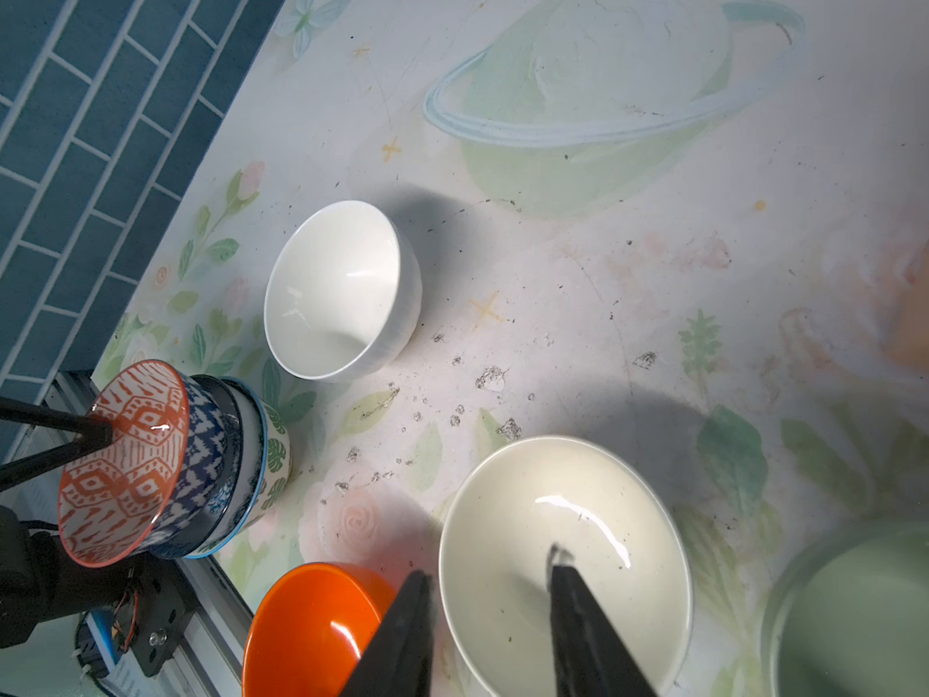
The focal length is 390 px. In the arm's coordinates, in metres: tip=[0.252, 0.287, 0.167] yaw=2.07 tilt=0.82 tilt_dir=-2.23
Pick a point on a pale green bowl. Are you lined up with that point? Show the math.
Pale green bowl: pixel (898, 615)
Going straight down, the gripper lands at: (584, 522)
Error right in the picture ~ 0.135 m
Error up in the picture ~ -0.032 m
Picture right, in the arm's axes = (cos(yaw), sin(yaw)) = (cos(2.07), sin(2.07)) = (-0.479, 0.878)
Picture up, in the arm's axes = (-sin(yaw), cos(yaw)) = (-0.878, -0.479)
Move = error right * picture right + error up * picture up = 0.135 * (-0.479, 0.878) + (-0.032) * (-0.878, -0.479) = (-0.037, 0.134) m
New position = tip + move = (0.252, 0.287) + (-0.037, 0.134) = (0.215, 0.421) m
Length of the move = sqrt((-0.037)**2 + 0.134**2) = 0.139 m
Lined up (within 0.02 m)? 0.139 >= 0.02, so no
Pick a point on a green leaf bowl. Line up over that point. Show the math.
Green leaf bowl: pixel (277, 444)
Going straight down, the gripper lands at: (584, 522)
Error right in the picture ~ -0.215 m
Error up in the picture ~ 0.043 m
Picture right, in the arm's axes = (cos(yaw), sin(yaw)) = (cos(2.07), sin(2.07)) = (-0.479, 0.878)
Picture up, in the arm's axes = (-sin(yaw), cos(yaw)) = (-0.878, -0.479)
Move = error right * picture right + error up * picture up = -0.215 * (-0.479, 0.878) + 0.043 * (-0.878, -0.479) = (0.065, -0.209) m
New position = tip + move = (0.252, 0.287) + (0.065, -0.209) = (0.317, 0.078) m
Length of the move = sqrt(0.065**2 + (-0.209)**2) = 0.219 m
Already lined up (within 0.02 m)? 0.219 >= 0.02, so no
